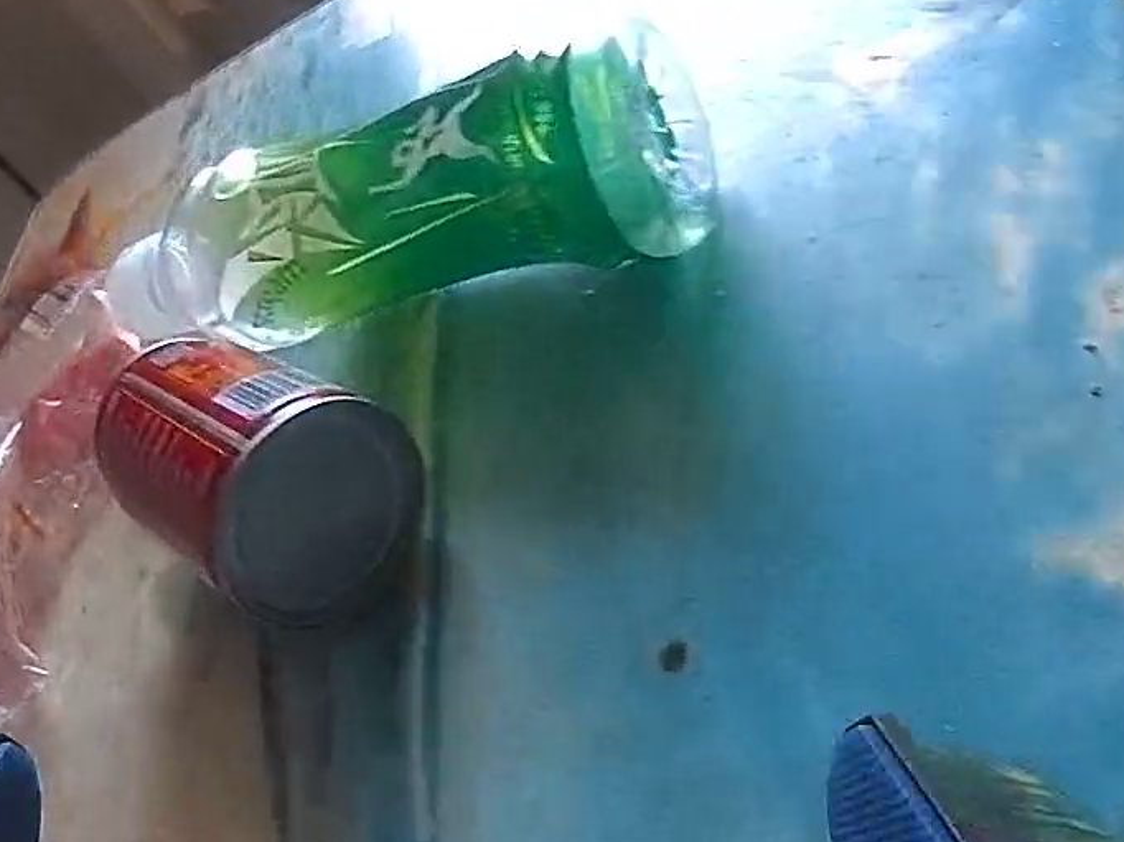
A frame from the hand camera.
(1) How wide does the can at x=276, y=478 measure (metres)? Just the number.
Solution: 0.056
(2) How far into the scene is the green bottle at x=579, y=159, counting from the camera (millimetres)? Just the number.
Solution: 245
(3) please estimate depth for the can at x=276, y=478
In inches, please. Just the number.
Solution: 9.6
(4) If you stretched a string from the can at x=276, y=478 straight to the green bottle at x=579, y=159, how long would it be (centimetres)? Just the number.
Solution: 10.9
